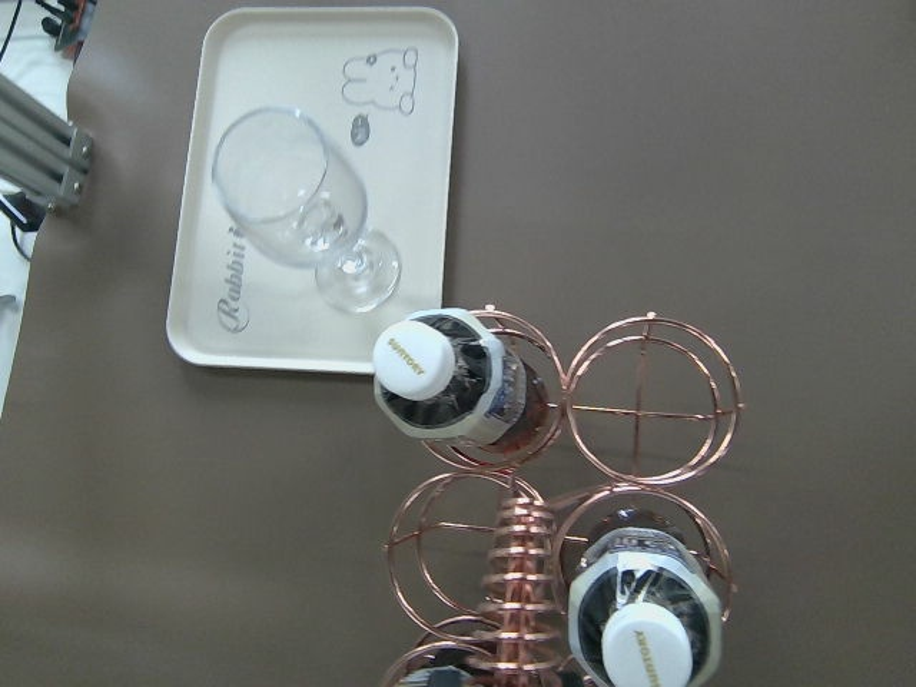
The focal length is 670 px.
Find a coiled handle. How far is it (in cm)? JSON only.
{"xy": [518, 571], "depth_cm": 33.7}
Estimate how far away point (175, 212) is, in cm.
53.2
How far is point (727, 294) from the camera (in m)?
0.48
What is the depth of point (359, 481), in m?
0.50
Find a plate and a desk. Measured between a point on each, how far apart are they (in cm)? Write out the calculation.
Plate: at (415, 173), depth ≈ 51.4 cm
Desk: at (714, 173), depth ≈ 49.3 cm
Difference across the image ≈ 22.3 cm
Depth difference = 51.4 - 49.3 = 2.1 cm
Straight-line distance = sqrt(difference across the image^2 + depth difference^2) = sqrt(22.3^2 + 2.1^2) = 22.4 cm
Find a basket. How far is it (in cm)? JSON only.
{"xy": [654, 415], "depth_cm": 47.7}
